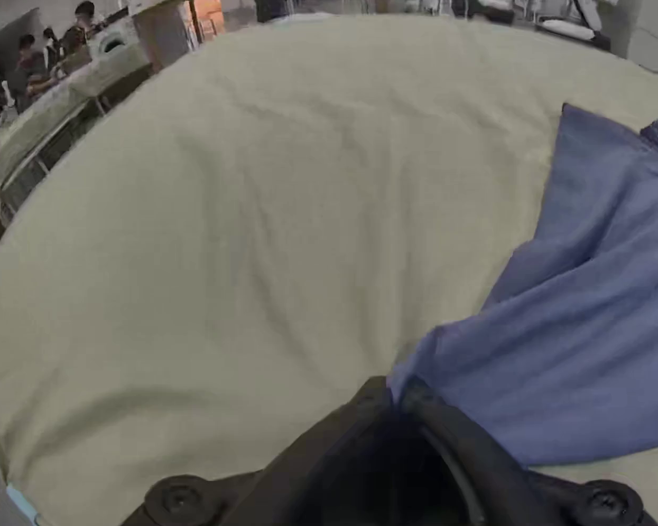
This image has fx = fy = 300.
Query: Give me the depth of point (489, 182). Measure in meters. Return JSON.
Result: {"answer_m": 0.203}
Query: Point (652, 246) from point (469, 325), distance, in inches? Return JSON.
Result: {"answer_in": 7.0}
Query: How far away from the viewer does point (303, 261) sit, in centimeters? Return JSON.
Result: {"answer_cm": 18.7}
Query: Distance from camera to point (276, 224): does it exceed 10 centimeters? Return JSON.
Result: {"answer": true}
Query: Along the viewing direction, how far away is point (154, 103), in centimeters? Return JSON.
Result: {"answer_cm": 46.8}
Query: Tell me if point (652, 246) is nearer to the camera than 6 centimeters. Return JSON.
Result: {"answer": false}
